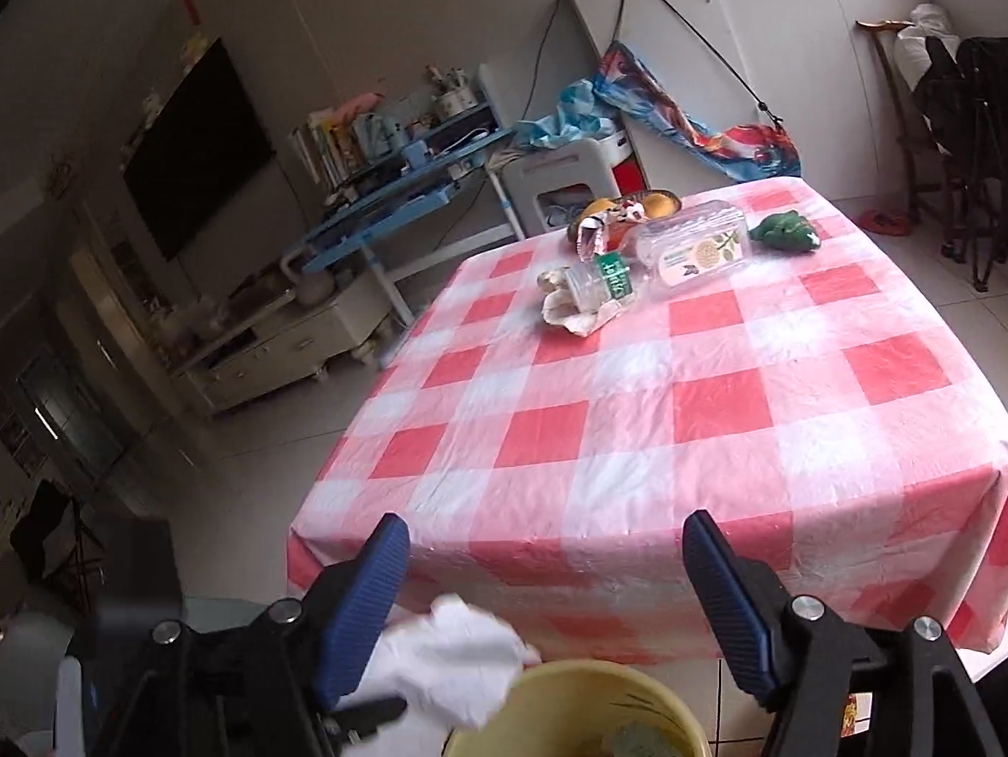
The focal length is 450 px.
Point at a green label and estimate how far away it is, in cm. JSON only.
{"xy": [612, 270], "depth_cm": 34.8}
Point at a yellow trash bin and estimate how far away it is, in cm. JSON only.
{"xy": [564, 706], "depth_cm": 37.3}
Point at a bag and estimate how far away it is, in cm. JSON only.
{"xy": [755, 151], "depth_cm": 103.1}
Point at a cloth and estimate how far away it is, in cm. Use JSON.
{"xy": [799, 399], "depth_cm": 22.2}
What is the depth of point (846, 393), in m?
0.21
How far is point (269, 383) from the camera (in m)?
1.90
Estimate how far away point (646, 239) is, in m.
0.33
